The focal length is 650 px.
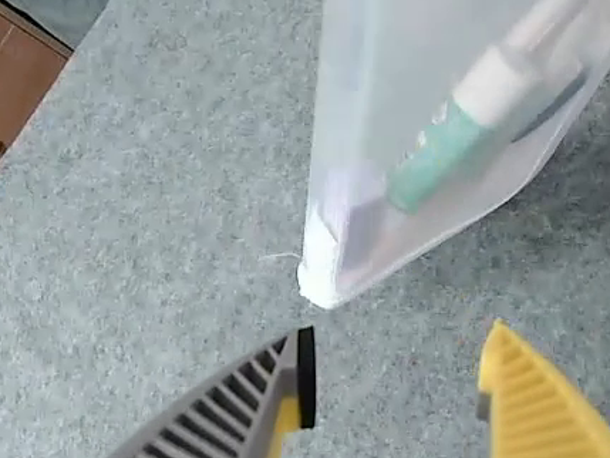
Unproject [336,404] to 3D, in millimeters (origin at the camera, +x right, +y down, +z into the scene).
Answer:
(16, 91, 334)

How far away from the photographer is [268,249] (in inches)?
15.00

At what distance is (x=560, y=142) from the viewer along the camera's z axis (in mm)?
319

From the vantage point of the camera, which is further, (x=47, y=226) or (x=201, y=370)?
(x=47, y=226)

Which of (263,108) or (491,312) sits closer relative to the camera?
(491,312)

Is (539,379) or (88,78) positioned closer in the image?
(539,379)

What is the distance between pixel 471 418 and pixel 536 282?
7.2 centimetres

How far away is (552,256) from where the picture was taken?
0.305 metres

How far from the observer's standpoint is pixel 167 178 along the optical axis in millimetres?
434

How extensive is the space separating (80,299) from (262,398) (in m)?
0.357

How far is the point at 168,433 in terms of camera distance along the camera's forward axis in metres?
0.101

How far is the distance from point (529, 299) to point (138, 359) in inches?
9.28

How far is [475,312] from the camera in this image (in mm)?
314

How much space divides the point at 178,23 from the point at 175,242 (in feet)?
0.542

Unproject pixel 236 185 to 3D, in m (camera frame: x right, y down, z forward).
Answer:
(-0.042, -0.027, 0.406)

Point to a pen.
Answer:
(464, 144)

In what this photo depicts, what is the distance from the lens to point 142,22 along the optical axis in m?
0.487

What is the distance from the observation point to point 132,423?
0.390 meters
